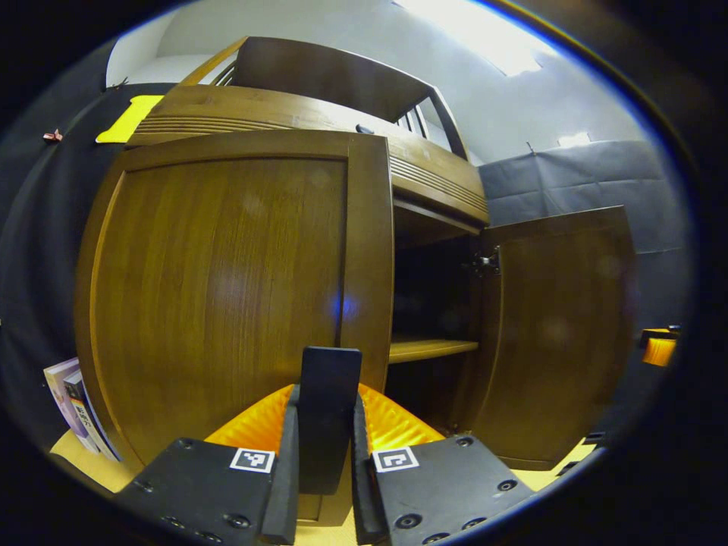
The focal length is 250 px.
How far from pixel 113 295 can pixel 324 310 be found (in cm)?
17.6

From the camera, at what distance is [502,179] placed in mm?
1118

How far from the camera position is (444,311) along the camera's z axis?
1.543ft

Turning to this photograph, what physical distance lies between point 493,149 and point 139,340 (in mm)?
3064

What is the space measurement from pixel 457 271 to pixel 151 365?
1.589 feet

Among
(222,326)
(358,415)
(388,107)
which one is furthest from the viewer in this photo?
(388,107)

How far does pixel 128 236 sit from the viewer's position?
0.406 ft

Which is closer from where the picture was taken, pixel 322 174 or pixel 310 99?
pixel 322 174

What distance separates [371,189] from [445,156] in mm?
298

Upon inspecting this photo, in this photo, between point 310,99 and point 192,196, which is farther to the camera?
point 310,99

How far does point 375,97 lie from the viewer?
586 millimetres

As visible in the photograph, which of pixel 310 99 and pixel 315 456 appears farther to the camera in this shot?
pixel 310 99

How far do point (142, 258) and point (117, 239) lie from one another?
0.041 metres

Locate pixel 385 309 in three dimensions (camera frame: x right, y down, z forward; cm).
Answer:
(1.5, 2.7, 15.8)

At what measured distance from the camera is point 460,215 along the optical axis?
1.184 ft

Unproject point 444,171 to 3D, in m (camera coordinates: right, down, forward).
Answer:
(0.138, -0.186, 0.355)

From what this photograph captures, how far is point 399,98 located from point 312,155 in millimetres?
702

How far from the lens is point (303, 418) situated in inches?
4.03

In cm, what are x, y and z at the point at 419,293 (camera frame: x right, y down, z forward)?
(12.8, 5.1, 54.1)

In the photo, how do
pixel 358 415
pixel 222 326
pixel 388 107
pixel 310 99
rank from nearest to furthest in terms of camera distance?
pixel 358 415, pixel 222 326, pixel 310 99, pixel 388 107

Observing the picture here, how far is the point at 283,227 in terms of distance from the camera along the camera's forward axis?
0.152m

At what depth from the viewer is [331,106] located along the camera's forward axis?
270 millimetres

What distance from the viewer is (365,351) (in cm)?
15.1
